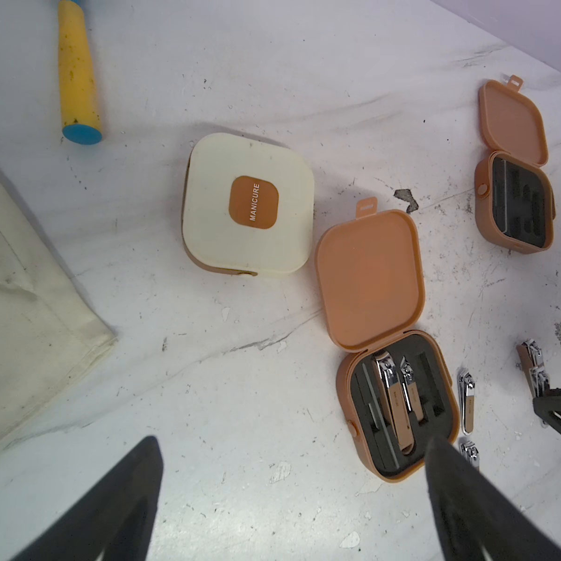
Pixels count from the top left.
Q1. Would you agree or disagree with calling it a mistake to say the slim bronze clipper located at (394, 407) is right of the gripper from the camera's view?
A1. disagree

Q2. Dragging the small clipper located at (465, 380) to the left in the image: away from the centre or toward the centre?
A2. toward the centre

